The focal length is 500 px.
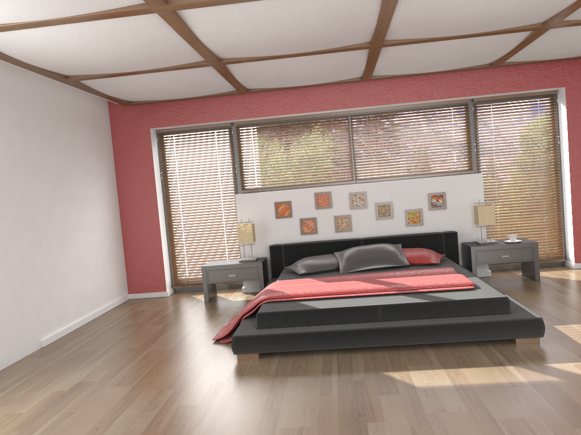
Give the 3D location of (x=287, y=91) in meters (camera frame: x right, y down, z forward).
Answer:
(-0.03, -1.51, 6.02)

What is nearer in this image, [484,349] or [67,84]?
[484,349]

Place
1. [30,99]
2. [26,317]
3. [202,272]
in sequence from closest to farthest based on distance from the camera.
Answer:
[26,317] < [30,99] < [202,272]

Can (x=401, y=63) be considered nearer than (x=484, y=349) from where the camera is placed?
No

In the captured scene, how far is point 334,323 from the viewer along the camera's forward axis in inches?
147

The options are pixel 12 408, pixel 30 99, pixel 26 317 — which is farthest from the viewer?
pixel 30 99

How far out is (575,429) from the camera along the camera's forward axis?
7.60 feet

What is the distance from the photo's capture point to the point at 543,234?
6.03 metres

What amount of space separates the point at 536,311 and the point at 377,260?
1523 millimetres

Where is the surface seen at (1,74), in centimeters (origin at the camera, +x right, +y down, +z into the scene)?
(-242, -120, 423)

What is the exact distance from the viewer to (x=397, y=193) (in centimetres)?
589

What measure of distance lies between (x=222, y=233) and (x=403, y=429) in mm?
4253

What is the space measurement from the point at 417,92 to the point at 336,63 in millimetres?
1576

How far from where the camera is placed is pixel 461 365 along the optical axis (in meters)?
3.22

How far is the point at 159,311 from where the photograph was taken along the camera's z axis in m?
5.51

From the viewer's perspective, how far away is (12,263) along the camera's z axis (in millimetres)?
4163

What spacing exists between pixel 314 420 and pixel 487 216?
3696 millimetres

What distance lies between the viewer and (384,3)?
3266 mm

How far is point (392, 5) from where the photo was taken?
130 inches

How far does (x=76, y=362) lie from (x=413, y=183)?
397 centimetres

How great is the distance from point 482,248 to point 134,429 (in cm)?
405

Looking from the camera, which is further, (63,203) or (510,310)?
(63,203)

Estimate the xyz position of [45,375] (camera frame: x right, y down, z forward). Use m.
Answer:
(-1.81, 1.17, 3.72)
